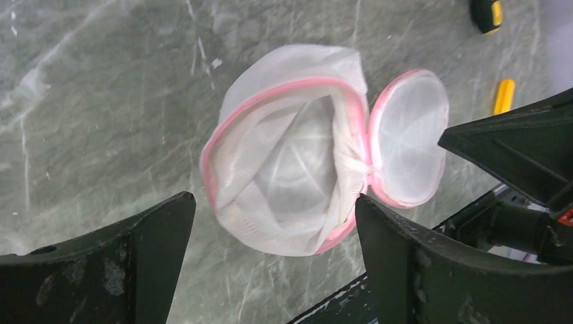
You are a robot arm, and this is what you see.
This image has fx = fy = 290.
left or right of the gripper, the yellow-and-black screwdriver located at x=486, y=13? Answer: The answer is right.
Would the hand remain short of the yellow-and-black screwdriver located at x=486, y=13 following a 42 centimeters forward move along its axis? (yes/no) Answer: No
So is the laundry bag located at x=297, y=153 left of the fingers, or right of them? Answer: Right, as far as I can tell.
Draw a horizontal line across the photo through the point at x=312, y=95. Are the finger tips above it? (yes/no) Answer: No.
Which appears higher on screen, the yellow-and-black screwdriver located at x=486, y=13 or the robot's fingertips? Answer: In the photo, the yellow-and-black screwdriver located at x=486, y=13 appears higher than the robot's fingertips.
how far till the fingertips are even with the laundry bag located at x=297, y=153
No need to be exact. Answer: Roughly 4 inches.
